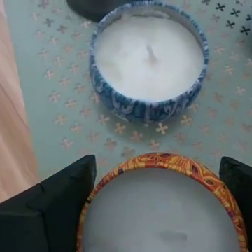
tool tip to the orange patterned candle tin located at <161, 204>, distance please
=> 3.4 cm
